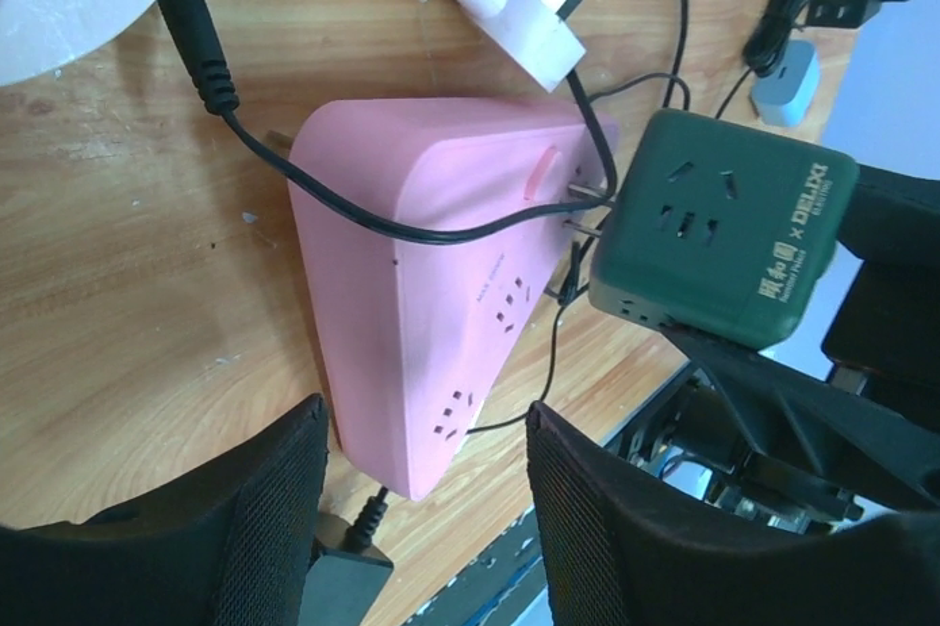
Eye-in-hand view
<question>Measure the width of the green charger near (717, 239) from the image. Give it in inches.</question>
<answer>Somewhere near 2.2 in.</answer>
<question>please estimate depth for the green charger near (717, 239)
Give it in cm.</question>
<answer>The green charger near (717, 239) sits about 15.9 cm away.</answer>
